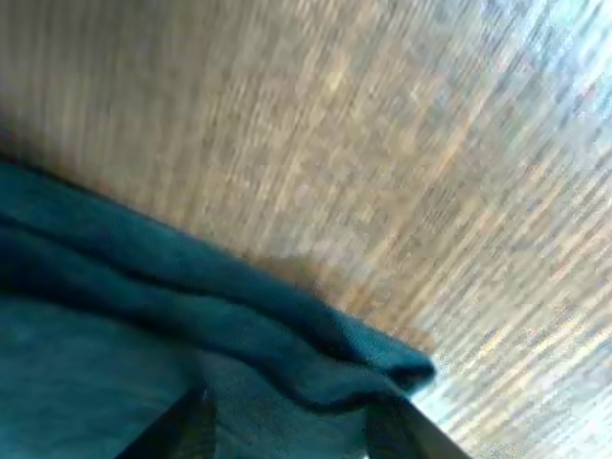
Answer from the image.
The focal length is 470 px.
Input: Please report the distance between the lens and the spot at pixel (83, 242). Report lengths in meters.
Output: ~0.076 m
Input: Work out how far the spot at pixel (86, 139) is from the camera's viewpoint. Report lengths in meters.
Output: ~0.070 m
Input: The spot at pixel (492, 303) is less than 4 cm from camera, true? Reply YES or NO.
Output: NO
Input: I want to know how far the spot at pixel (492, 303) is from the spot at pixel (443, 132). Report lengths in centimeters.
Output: ~3.3 cm
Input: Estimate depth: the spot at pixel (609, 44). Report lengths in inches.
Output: ~2.3 in
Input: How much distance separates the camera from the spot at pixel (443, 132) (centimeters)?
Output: ~6.5 cm
